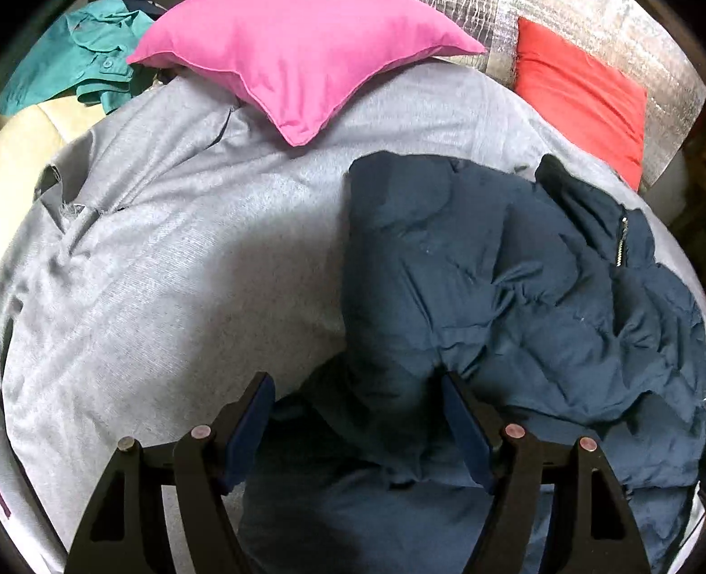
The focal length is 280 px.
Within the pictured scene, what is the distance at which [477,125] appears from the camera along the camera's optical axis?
274 mm

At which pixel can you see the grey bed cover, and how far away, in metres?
(174,264), 0.164 metres

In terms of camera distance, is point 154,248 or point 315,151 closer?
point 154,248

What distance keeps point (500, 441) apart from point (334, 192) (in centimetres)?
19.6

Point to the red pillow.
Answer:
[580, 93]

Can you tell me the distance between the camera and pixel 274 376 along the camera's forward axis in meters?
0.135

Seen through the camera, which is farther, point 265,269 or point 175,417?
point 265,269

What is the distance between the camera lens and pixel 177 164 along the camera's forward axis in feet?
0.813

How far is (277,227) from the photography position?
0.610 feet

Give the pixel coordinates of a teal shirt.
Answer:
[80,53]

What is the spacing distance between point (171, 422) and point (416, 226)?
16.6cm

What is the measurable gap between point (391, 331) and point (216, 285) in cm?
11.4

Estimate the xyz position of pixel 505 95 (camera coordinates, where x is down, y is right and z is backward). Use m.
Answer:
(-0.296, 0.229, -0.297)

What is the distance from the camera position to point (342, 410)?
0.109 meters

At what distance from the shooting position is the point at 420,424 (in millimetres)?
102

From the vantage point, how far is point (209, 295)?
0.512 ft

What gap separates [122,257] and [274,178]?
0.150m

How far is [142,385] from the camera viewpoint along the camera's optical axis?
123 millimetres

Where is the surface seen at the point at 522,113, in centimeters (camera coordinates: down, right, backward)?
(-26.5, 25.2, -29.6)

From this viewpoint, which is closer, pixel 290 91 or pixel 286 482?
pixel 286 482
